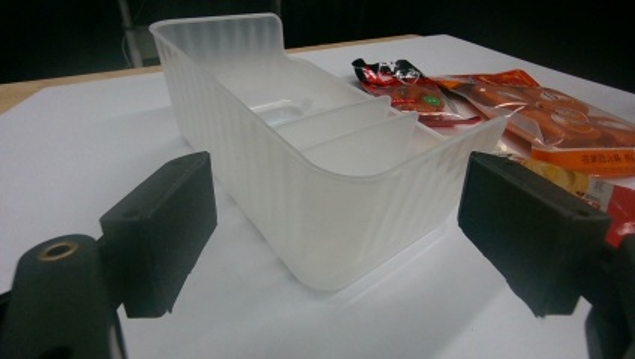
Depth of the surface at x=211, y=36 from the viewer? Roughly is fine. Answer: about 28 cm
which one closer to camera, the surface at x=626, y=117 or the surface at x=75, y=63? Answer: the surface at x=626, y=117
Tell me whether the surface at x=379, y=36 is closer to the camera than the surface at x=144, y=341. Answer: no
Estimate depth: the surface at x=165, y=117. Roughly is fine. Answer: about 32 cm
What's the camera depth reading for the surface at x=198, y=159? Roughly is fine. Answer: about 9 cm
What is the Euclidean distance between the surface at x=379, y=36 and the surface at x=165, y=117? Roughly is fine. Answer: about 146 cm
